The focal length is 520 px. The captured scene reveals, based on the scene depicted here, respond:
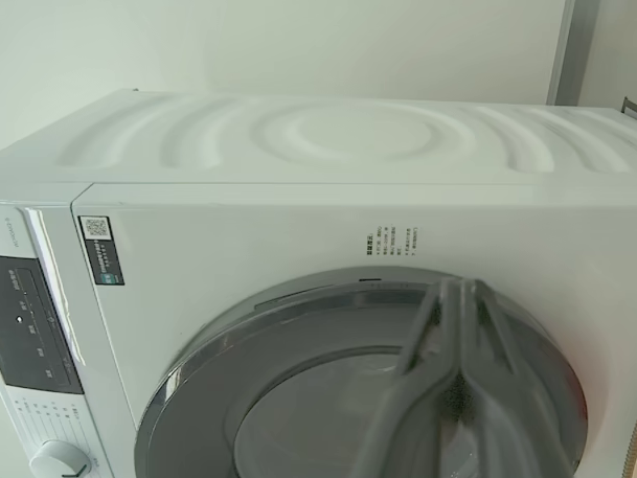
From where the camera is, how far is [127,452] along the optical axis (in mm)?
541

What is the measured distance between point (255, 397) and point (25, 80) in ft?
2.601

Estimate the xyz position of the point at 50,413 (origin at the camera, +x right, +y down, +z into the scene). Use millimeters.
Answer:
(-248, 166, 533)

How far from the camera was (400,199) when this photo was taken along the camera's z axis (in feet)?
1.436

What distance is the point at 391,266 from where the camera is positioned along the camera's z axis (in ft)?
1.494

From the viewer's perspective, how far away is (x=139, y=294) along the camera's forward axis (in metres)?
0.465

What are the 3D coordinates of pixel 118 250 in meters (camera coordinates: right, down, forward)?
(-0.153, 0.011, 0.449)

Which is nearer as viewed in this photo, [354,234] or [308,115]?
[354,234]

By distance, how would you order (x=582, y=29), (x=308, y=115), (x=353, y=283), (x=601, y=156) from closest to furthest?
(x=353, y=283), (x=601, y=156), (x=308, y=115), (x=582, y=29)

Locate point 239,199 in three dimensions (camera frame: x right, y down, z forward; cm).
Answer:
(-6.2, -3.1, 44.1)

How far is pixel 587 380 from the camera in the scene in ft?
1.628

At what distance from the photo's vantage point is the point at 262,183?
0.464 meters

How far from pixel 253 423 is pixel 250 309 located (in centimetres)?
13.0

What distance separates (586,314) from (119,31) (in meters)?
0.865

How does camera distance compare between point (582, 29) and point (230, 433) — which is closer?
point (230, 433)

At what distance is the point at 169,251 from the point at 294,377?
15.2cm

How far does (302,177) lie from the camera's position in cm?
47.1

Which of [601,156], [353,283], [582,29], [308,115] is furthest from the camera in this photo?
[582,29]

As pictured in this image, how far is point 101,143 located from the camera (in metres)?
0.574

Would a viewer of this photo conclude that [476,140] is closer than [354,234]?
No

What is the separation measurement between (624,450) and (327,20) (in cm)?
81.3

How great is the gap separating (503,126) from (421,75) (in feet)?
1.132

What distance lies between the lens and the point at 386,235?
447mm
